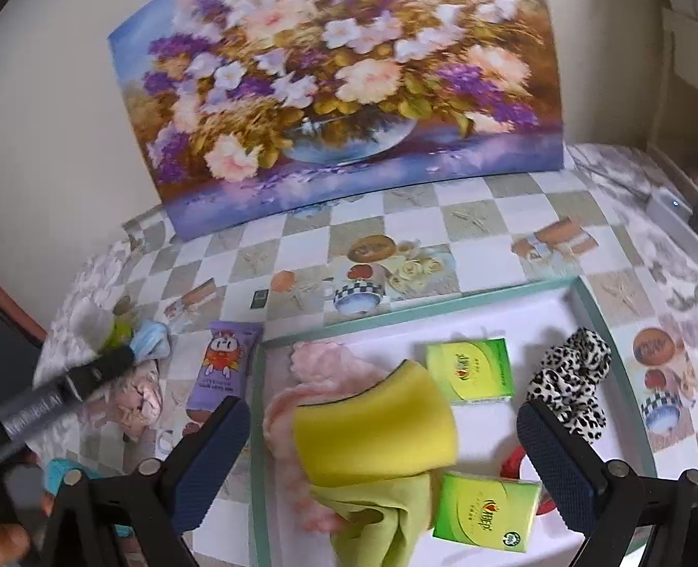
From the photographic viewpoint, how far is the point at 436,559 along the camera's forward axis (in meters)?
0.156

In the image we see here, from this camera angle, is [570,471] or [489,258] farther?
[489,258]

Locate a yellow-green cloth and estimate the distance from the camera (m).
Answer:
(380, 538), 0.137 m

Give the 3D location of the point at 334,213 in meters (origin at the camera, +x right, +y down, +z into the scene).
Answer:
(-0.019, -0.090, 0.406)

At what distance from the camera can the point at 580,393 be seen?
6.90 inches

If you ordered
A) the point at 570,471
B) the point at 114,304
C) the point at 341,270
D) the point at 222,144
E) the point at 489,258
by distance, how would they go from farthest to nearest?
the point at 114,304 → the point at 222,144 → the point at 341,270 → the point at 489,258 → the point at 570,471

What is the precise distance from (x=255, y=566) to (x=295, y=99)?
0.488m

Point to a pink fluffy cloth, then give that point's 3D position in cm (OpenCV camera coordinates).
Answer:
(323, 370), at (-2.1, 7.1, 25.3)

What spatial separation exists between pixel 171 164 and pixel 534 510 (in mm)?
561

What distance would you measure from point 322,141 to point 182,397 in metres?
0.343

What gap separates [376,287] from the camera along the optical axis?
1.036 ft

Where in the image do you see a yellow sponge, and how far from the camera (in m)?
(375,433), 0.176 m

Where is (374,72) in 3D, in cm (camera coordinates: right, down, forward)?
(2.3, -25.0, 31.8)

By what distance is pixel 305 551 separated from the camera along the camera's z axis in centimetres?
18.2

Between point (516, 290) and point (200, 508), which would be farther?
point (516, 290)

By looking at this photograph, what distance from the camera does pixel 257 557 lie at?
178 mm

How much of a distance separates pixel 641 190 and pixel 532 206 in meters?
0.197

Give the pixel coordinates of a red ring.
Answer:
(513, 462)

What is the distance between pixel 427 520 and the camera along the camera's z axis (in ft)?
0.527

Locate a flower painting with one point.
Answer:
(339, 93)

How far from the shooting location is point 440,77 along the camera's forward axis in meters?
0.311

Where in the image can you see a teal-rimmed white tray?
[417,304]

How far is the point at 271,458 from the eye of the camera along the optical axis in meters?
0.240
